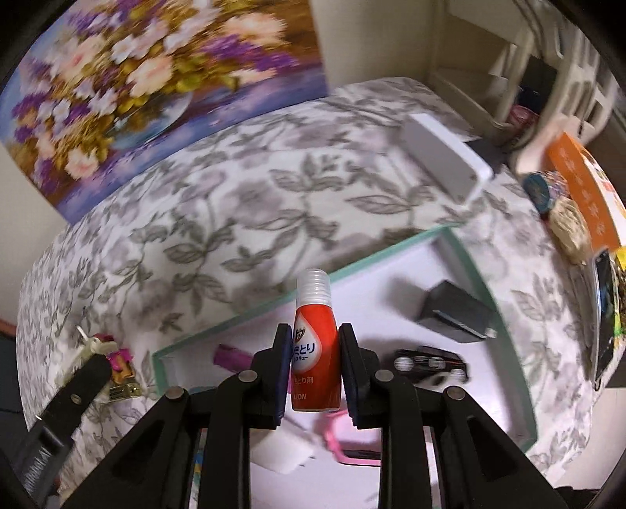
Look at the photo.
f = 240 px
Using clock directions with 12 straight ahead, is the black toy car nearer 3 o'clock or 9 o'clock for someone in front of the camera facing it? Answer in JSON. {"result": "9 o'clock"}
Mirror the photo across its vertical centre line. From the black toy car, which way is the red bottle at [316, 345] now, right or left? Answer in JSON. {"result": "right"}
